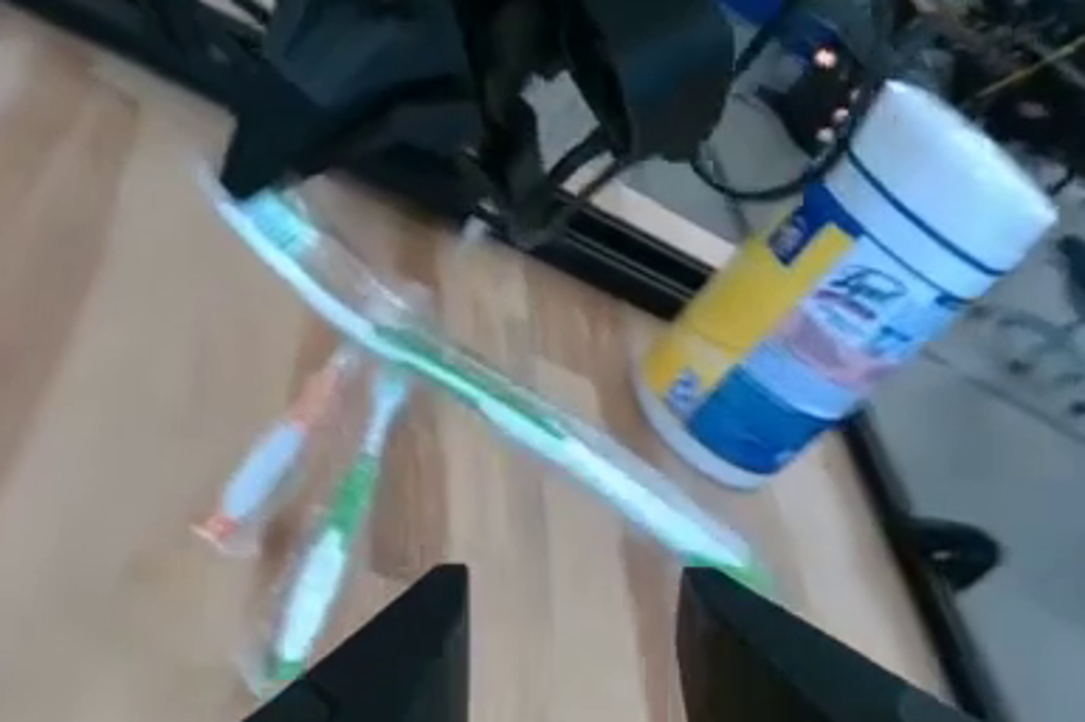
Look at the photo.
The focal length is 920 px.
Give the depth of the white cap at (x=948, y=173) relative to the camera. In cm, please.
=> Looks like 41.7 cm.
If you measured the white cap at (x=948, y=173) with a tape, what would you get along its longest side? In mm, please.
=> That's around 100 mm.
